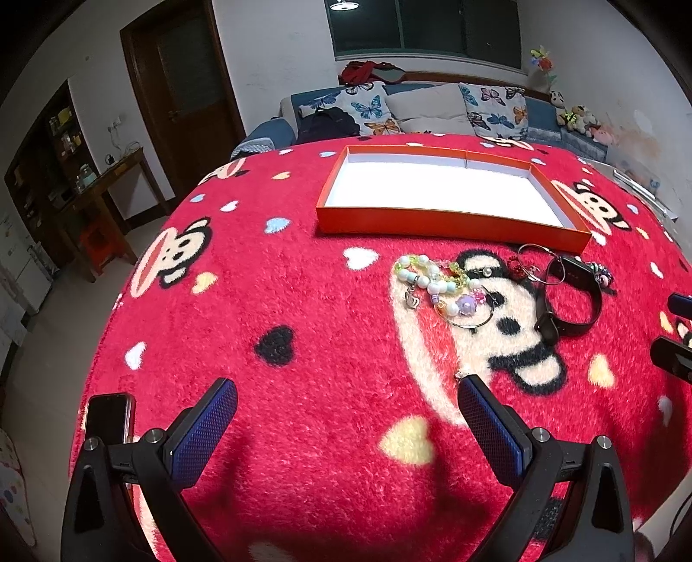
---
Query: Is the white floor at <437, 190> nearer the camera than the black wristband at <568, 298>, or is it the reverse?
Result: the black wristband
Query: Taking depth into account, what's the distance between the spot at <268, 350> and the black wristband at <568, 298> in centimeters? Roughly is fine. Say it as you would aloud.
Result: twenty-five centimetres
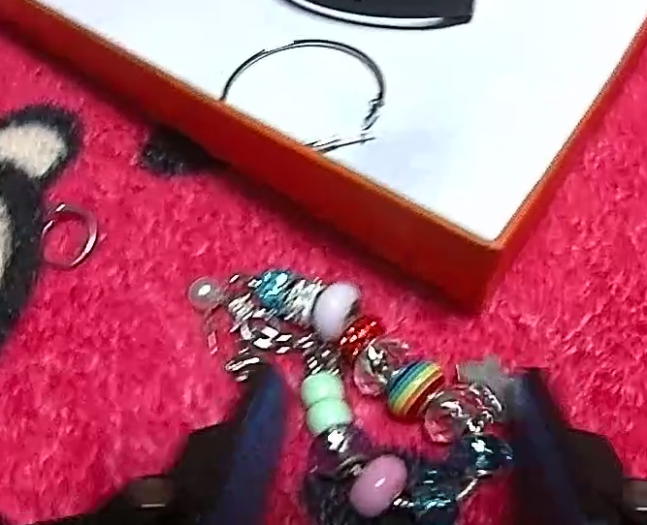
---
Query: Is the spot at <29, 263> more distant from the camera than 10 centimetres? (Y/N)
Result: Y
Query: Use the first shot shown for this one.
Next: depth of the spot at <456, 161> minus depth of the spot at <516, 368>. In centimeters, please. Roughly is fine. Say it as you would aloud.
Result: nineteen centimetres
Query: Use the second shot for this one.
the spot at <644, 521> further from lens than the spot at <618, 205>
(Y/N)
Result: N
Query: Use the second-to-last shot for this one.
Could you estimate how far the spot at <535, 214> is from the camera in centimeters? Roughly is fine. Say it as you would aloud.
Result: twenty-six centimetres
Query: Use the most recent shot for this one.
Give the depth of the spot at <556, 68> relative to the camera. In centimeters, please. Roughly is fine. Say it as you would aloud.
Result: seventeen centimetres
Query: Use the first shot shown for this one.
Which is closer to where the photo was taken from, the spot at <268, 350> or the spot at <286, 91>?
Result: the spot at <268, 350>
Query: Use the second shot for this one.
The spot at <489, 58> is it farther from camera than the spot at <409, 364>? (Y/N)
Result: Y
